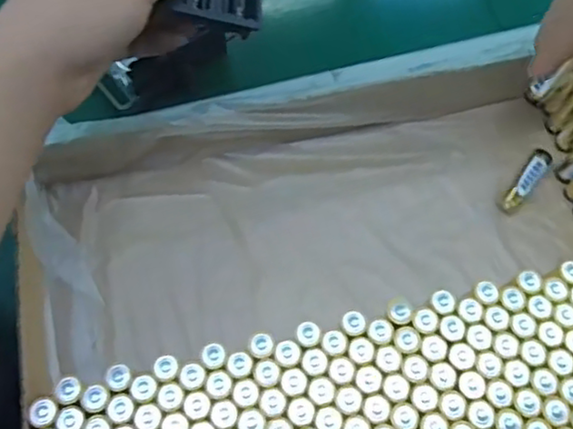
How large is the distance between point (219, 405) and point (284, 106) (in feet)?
0.56

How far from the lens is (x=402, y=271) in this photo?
1.316ft

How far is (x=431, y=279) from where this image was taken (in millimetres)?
401

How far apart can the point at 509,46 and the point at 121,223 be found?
11.64 inches

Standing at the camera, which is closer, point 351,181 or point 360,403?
point 360,403

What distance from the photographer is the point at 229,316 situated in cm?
39.1

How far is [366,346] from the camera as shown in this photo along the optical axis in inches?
13.44

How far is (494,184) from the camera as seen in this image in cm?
41.7

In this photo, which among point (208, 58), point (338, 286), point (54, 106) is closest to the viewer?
point (54, 106)

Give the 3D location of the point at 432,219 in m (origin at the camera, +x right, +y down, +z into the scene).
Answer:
(0.092, 0.002, 0.409)

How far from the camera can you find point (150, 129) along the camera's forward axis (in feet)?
1.22

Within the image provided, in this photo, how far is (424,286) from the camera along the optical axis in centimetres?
40.1

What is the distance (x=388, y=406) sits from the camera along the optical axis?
0.33m

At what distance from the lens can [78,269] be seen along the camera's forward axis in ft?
1.29

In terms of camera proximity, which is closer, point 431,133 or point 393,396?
point 393,396

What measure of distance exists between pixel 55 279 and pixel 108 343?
0.161 feet

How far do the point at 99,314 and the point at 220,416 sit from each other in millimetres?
104

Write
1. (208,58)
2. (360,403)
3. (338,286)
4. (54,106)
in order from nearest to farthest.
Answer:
(54,106)
(360,403)
(338,286)
(208,58)

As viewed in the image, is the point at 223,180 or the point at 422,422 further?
the point at 223,180

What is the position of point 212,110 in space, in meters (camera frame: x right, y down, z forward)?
(-0.044, -0.063, 0.377)

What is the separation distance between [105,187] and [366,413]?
0.689 feet

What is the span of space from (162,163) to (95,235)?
0.199ft

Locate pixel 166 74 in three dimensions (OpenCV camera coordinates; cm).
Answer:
(-8.5, -9.9, 44.4)
